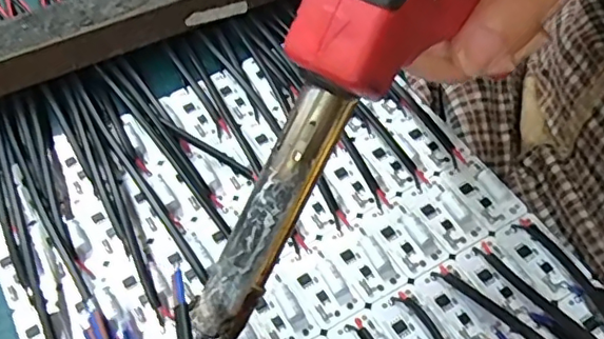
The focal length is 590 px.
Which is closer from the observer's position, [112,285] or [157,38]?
[112,285]

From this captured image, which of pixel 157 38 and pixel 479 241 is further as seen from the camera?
pixel 157 38

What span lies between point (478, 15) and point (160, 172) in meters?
0.144

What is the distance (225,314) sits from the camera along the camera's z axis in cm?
17.8

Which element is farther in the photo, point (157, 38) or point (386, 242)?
point (157, 38)

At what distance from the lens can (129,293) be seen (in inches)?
8.79

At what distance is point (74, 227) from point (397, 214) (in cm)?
13.3

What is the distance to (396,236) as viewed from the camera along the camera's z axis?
9.28 inches

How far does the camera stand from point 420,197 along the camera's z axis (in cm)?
24.8

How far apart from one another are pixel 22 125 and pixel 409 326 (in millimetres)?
194

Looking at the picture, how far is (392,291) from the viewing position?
22.2cm

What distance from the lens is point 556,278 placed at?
224 millimetres

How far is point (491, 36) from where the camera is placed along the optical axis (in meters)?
0.198

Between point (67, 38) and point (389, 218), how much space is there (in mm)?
167

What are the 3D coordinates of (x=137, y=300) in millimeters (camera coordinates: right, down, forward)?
(-64, 51, 221)

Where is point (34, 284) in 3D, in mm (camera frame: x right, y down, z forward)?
(-106, 46, 226)

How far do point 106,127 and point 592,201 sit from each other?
0.242m

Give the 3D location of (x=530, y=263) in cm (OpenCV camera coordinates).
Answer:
(8.8, 3.7, 22.7)

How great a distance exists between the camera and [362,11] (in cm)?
15.6

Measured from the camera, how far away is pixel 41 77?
0.278 metres

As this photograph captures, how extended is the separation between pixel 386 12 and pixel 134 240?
0.141 meters
